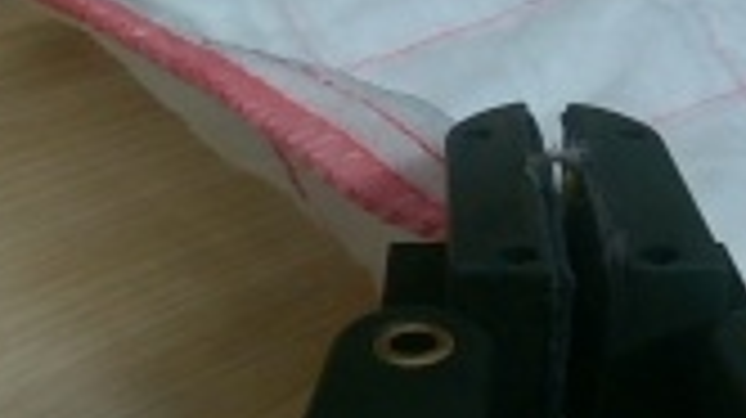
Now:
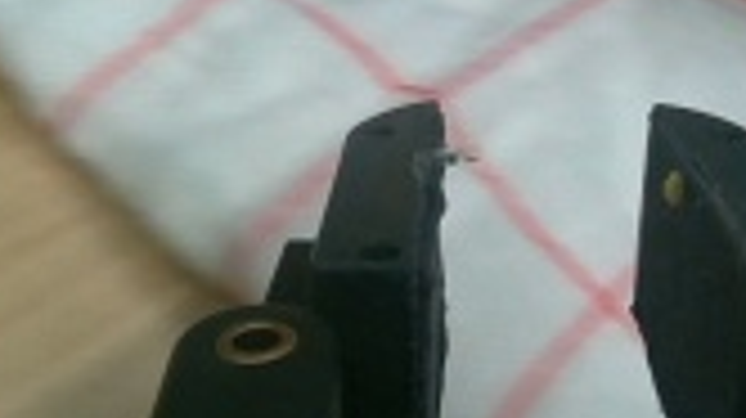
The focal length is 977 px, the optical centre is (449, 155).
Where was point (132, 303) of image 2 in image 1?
hidden
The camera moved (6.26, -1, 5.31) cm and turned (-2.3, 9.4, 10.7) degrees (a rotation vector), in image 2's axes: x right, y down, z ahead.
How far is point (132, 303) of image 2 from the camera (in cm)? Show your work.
Same point in image 1: hidden, so can't triangulate
Estimated depth ≈ 15.2 cm
